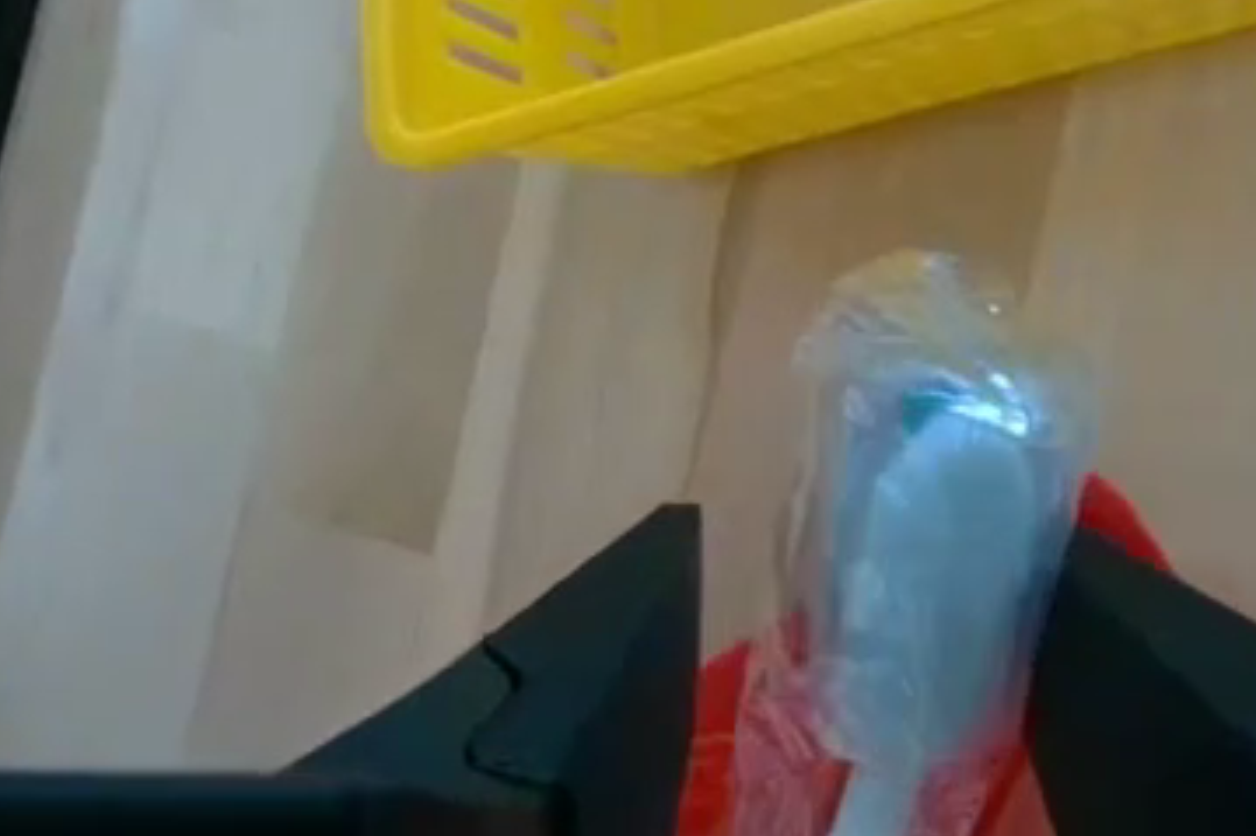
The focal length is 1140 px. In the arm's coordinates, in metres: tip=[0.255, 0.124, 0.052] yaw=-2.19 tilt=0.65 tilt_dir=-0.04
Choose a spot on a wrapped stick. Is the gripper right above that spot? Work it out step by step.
Wrapped stick: at (918, 557)
Spot straight below the gripper: (850, 554)
Error right in the image ≈ 0.009 m
Error up in the image ≈ -0.001 m
Image right, in the arm's axes = (cos(yaw), sin(yaw)) = (cos(-2.19), sin(-2.19)) = (-0.580, -0.814)
Image up, in the arm's axes = (-sin(yaw), cos(yaw)) = (0.814, -0.580)
Move = error right × image right + error up × image up = 0.009 × (-0.580, -0.814) + (-0.001) × (0.814, -0.580) = (-0.006, -0.007) m
New position = tip + move = (0.255, 0.124) + (-0.006, -0.007) = (0.249, 0.117) m
Distance to move = √((-0.006)² + (-0.007)²) = 0.009 m
Lined up (within 0.02 m)? 0.009 < 0.02, so yes
